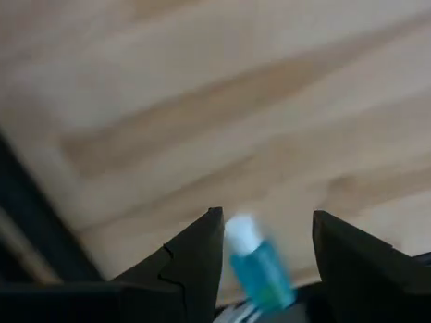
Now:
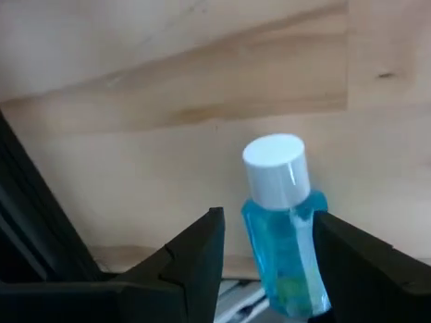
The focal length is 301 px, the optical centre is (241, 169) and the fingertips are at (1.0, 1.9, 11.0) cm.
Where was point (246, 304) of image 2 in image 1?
[243, 316]
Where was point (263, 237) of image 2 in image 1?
[243, 269]
